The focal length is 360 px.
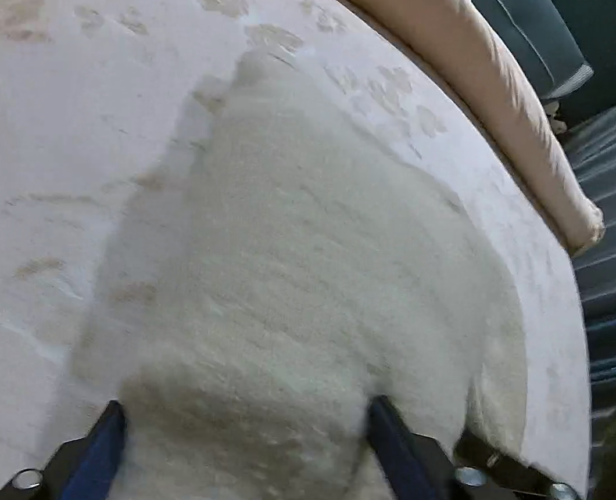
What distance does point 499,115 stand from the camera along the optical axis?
2.300 feet

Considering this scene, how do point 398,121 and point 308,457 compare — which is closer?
point 308,457

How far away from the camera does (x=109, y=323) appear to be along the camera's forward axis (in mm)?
126

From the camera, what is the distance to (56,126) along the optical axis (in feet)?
0.46

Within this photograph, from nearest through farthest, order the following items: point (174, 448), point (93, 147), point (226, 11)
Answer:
point (174, 448), point (93, 147), point (226, 11)

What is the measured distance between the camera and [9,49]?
5.27 inches

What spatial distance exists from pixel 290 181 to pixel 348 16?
49.7 centimetres

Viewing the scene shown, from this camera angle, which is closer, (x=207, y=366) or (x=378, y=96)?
(x=207, y=366)

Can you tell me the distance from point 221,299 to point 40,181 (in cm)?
10.3

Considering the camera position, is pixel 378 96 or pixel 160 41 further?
pixel 378 96

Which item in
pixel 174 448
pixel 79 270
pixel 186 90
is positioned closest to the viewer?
pixel 174 448

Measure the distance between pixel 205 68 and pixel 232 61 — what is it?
3.3cm

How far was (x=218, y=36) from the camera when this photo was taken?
254 millimetres

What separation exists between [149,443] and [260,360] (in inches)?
1.84

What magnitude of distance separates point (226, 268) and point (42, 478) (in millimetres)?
87

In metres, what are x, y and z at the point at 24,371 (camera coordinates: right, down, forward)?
(-0.103, 0.041, 0.096)

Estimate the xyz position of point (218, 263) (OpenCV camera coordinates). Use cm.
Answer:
(-3.1, 0.4, 12.1)

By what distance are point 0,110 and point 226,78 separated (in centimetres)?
15.5

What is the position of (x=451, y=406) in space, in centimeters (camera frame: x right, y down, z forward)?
(7.1, 7.0, 15.0)

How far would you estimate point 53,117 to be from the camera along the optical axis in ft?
0.46

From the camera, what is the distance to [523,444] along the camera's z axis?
1.116 feet

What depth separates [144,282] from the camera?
0.469ft

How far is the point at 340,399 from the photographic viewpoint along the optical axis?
0.375ft
